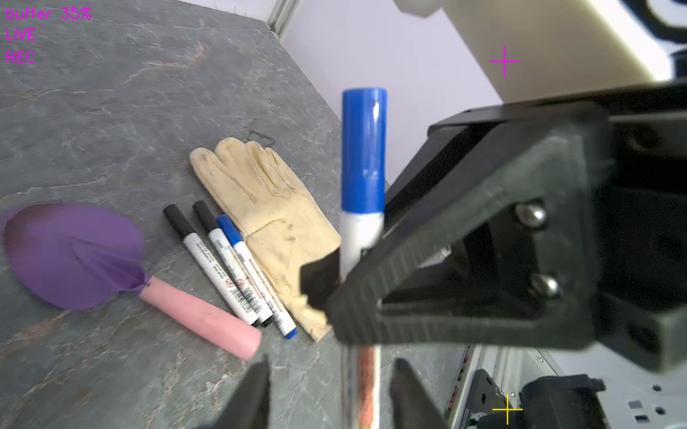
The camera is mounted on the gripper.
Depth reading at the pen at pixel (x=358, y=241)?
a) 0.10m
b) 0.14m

a) 0.10m

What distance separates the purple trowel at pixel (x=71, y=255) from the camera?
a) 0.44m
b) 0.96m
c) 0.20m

c) 0.20m

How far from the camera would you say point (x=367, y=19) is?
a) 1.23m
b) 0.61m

b) 0.61m

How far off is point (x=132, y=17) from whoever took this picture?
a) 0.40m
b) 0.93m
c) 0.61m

a) 0.40m

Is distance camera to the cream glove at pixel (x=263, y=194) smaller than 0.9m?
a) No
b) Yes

b) Yes

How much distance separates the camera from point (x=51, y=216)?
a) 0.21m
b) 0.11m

a) 0.21m

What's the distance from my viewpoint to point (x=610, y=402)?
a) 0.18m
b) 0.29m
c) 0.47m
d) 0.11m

b) 0.29m

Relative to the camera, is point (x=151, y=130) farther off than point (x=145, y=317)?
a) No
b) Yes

b) Yes

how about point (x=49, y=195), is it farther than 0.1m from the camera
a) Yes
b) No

a) Yes

